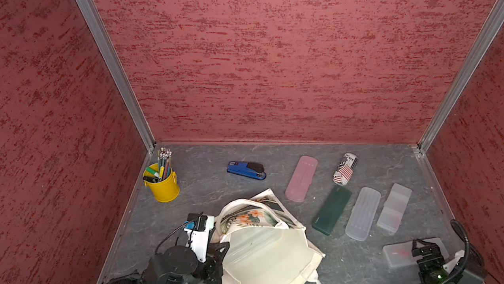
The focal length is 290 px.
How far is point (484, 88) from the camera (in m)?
0.92
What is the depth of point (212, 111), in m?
1.14
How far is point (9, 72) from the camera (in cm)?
60.2
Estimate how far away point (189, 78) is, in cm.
101.5
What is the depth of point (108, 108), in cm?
96.6
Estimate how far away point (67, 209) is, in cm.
77.3
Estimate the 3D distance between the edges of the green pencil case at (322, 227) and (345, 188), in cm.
18.4
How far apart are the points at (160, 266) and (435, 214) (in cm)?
95.5
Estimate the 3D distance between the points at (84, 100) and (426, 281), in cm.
107.5
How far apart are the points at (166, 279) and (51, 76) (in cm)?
62.4
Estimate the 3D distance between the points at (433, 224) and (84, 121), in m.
1.17
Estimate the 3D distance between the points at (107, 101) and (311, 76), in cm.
69.9
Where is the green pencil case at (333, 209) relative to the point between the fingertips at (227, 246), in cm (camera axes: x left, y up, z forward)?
-32.0, 3.9, 36.7
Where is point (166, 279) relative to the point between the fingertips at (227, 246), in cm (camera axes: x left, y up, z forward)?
6.0, 0.6, -21.8
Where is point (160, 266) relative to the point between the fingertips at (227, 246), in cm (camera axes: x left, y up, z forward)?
6.6, 2.8, -22.5
